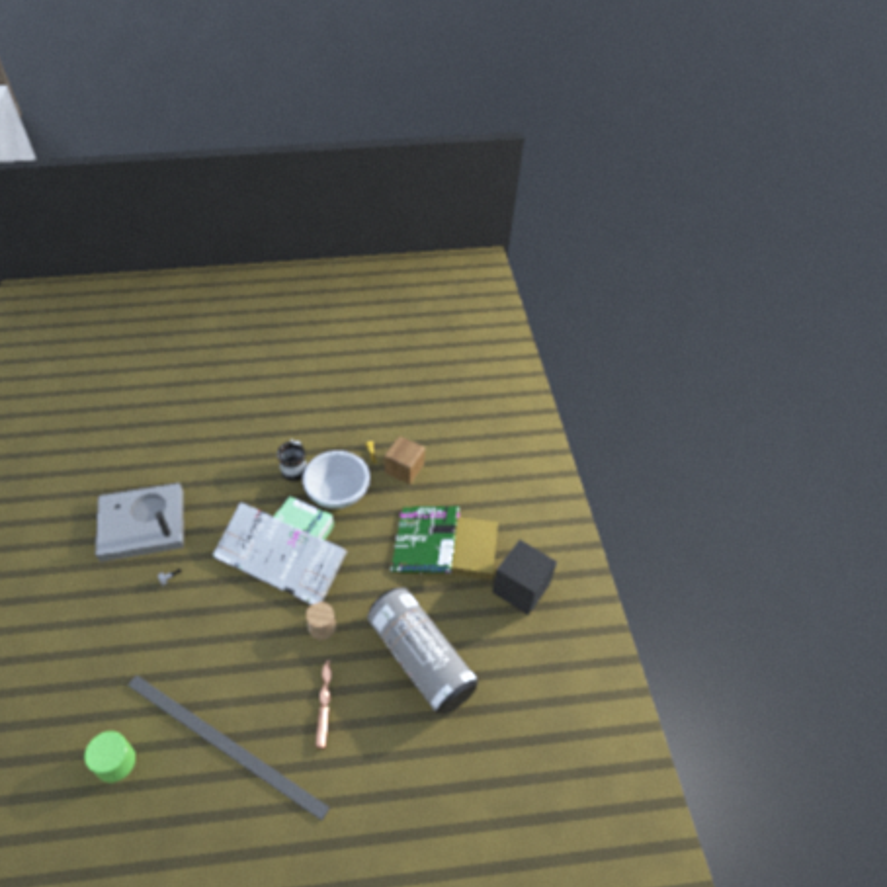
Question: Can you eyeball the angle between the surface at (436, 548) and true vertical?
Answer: 74°

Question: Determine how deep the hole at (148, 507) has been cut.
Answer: 1.1 centimetres

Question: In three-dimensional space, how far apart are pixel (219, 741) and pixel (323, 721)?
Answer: 10.6 centimetres

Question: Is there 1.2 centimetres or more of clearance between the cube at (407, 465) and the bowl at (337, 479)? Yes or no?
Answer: yes

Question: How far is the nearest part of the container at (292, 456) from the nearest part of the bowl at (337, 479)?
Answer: 0.9 centimetres

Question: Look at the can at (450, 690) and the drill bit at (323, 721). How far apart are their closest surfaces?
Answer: 5.9 centimetres

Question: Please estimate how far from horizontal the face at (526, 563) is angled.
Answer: 0°

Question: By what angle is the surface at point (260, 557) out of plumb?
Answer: 68°

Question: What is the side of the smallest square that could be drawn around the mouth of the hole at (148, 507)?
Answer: 4.4 centimetres

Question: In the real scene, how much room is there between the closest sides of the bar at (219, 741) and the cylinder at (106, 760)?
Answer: 4.5 centimetres

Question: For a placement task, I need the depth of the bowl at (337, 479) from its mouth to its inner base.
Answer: 2.6 centimetres

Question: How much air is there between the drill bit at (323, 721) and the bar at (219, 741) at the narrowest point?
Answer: 3.9 centimetres

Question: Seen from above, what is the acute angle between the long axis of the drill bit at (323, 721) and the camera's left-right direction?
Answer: 89°

